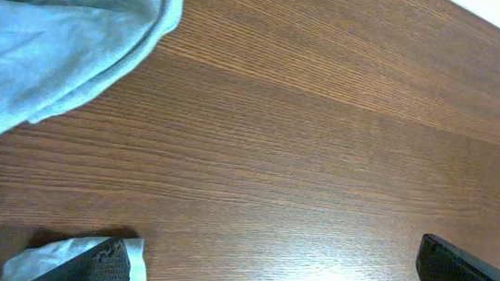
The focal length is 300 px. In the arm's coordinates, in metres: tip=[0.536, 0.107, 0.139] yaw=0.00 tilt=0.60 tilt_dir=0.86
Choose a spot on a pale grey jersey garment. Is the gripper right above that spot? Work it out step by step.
Pale grey jersey garment: at (70, 30)
Spot straight below the gripper: (196, 186)
Gap right in the picture ≈ -0.077 m
Gap up in the picture ≈ 0.099 m
Picture right, in the arm's axes = (cos(yaw), sin(yaw)) = (cos(0.00), sin(0.00)) = (1.000, 0.000)
Picture up, in the arm's axes = (-sin(yaw), cos(yaw)) = (0.000, 1.000)
Move = gap right × picture right + gap up × picture up = -0.077 × (1.000, 0.000) + 0.099 × (0.000, 1.000) = (-0.077, 0.099) m
Goal = tip + move = (0.536, 0.107) + (-0.077, 0.099) = (0.459, 0.206) m
Distance to move = √((-0.077)² + 0.099²) = 0.125 m
Lined up (within 0.02 m)? 0.125 ≥ 0.02, so no
